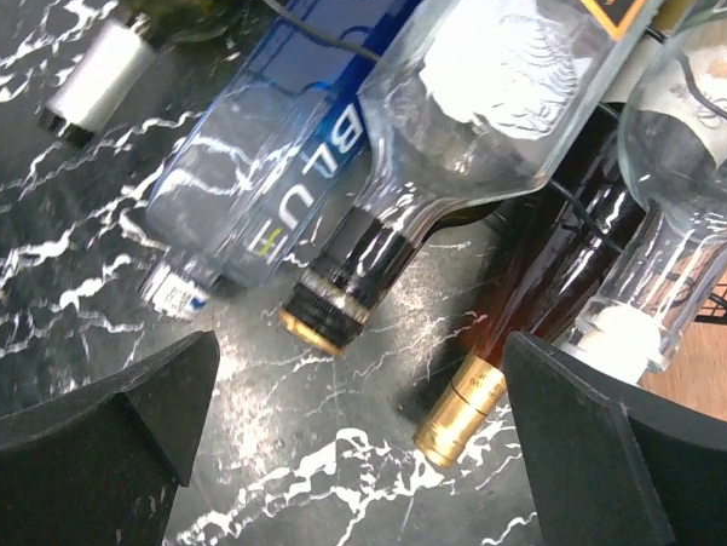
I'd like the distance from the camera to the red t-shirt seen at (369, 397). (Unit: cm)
not found
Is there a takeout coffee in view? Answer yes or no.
no
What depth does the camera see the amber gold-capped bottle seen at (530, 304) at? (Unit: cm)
29.0
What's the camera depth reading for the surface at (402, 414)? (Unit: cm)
34.2
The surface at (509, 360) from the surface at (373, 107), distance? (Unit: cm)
10.8
